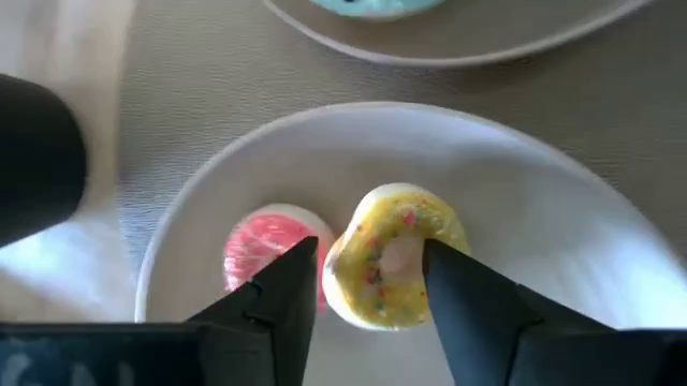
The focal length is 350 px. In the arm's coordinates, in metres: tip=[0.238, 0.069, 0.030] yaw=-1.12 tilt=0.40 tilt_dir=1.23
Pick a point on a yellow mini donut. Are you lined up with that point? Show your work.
Yellow mini donut: at (395, 268)
Where the gripper would land: (378, 256)
Gap right in the image ≈ 0.006 m
Gap up in the image ≈ -0.003 m
Image right, in the arm's axes = (cos(yaw), sin(yaw)) = (cos(-1.12), sin(-1.12)) = (0.436, -0.900)
Image up, in the arm's axes = (-sin(yaw), cos(yaw)) = (0.900, 0.436)
Move = gap right × image right + gap up × image up = 0.006 × (0.436, -0.900) + (-0.003) × (0.900, 0.436) = (0.000, -0.007) m
New position = tip + move = (0.238, 0.069) + (0.000, -0.007) = (0.238, 0.062) m
Length of the move = √(0.000² + (-0.007)²) = 0.007 m
Lined up (within 0.02 m)? 0.007 < 0.02, so yes
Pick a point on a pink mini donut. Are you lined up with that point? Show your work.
Pink mini donut: at (268, 245)
Where the gripper would land: (378, 256)
Gap right in the image ≈ -0.041 m
Gap up in the image ≈ 0.001 m
Image right, in the arm's axes = (cos(yaw), sin(yaw)) = (cos(-1.12), sin(-1.12)) = (0.436, -0.900)
Image up, in the arm's axes = (-sin(yaw), cos(yaw)) = (0.900, 0.436)
Move = gap right × image right + gap up × image up = -0.041 × (0.436, -0.900) + 0.001 × (0.900, 0.436) = (-0.017, 0.037) m
New position = tip + move = (0.238, 0.069) + (-0.017, 0.037) = (0.221, 0.106) m
Length of the move = √((-0.017)² + 0.037²) = 0.041 m
Lined up (within 0.02 m)? 0.041 ≥ 0.02, so no
